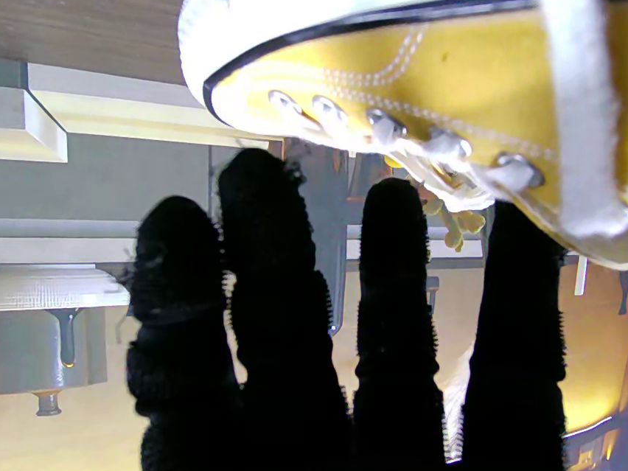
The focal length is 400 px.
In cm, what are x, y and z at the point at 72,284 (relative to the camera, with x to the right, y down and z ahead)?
(-25.8, 5.3, 45.4)

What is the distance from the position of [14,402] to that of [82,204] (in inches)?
8.80

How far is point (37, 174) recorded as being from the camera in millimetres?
424

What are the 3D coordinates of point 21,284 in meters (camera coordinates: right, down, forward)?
(-0.300, 0.050, 0.437)

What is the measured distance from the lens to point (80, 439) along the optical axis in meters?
0.47

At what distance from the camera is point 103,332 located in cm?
47.2

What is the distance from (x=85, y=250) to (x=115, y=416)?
19.9 centimetres

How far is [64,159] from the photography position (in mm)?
425

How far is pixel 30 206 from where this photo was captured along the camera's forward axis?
16.92 inches

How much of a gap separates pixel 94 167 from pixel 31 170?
5.5 cm

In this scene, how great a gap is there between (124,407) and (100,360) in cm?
6.6

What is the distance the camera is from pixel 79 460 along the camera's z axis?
47.7 centimetres

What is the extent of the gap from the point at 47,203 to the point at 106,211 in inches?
2.08

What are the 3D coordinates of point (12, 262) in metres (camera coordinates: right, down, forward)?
(-0.304, 0.028, 0.432)

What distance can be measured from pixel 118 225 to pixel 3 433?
0.25m

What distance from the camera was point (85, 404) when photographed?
1.554 feet

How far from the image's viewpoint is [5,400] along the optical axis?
44.4cm

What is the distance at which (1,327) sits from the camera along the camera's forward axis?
435 millimetres
